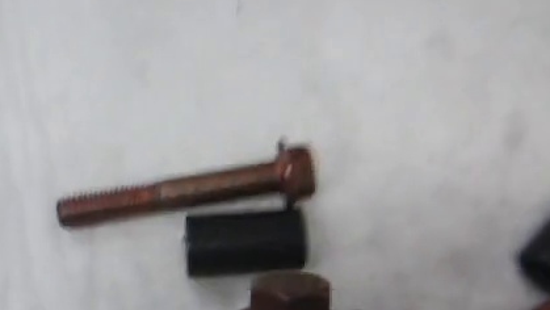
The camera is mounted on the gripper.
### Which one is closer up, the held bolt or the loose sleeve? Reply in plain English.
Of the held bolt and the loose sleeve, nearest the camera position is the held bolt.

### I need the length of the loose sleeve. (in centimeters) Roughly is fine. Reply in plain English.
A ruler laid along the loose sleeve would read about 3 cm.

